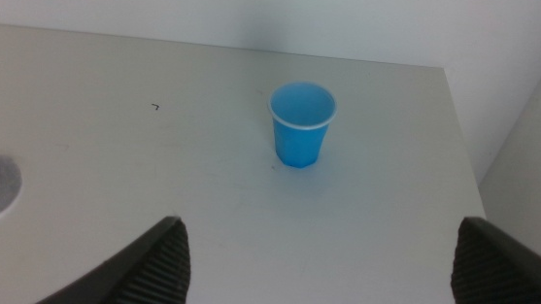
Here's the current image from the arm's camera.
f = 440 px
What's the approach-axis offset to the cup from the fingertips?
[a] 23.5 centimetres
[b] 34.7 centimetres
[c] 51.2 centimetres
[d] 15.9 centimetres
b

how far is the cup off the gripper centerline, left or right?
Left 0.5 centimetres.

